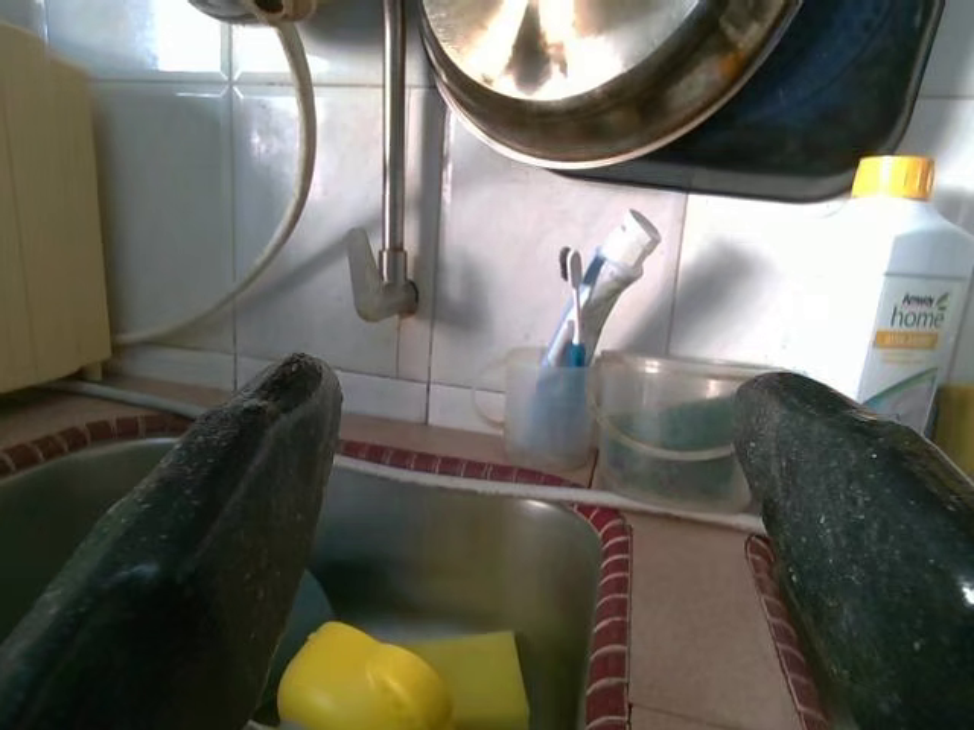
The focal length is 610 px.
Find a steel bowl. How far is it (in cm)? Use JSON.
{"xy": [569, 84], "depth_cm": 37.3}
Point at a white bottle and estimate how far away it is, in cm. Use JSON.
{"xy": [918, 282], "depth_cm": 33.3}
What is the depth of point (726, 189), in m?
0.425
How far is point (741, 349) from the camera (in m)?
0.453
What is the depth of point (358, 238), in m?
0.433
